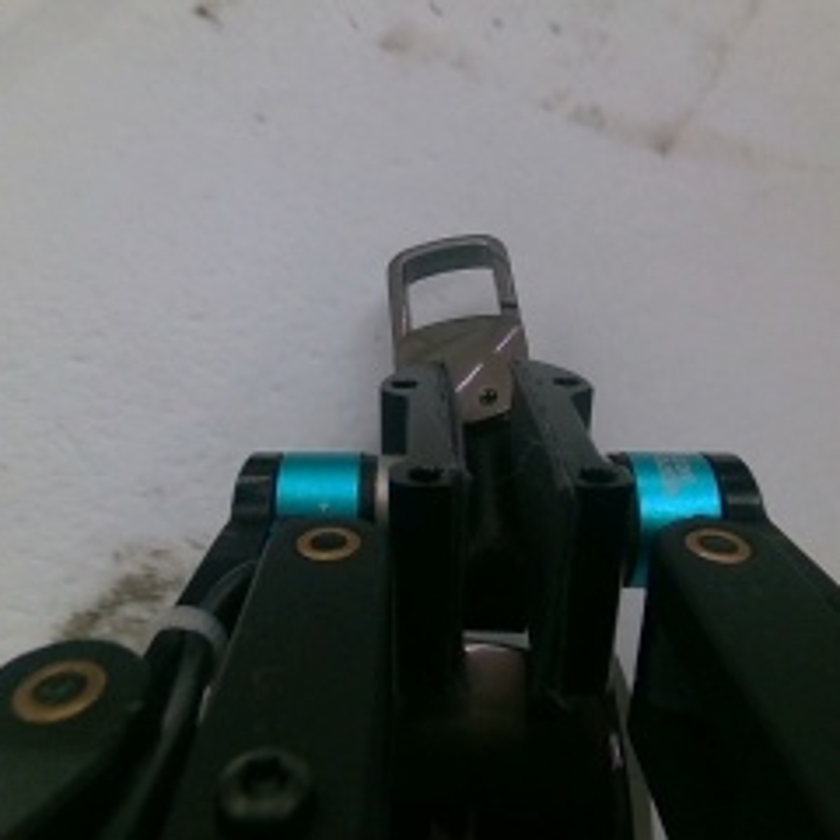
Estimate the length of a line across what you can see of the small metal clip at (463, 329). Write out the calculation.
Actual span ≈ 2.1 cm
Edges: (396, 343), (519, 318)
Span in the image = √((519 − 396)² + (343 − 318)²) = 126 px
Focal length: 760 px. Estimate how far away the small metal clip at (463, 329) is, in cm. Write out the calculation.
Depth = focal length × actual span ÷ span in the image = 760 × 2.1 ÷ 126 = 12.7 cm
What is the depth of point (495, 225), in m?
0.157
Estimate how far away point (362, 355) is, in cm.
14.3
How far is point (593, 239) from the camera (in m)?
0.154
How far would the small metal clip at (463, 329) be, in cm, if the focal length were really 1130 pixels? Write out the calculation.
Depth = focal length × actual span ÷ span in the image = 1130 × 2.1 ÷ 126 = 18.8 cm
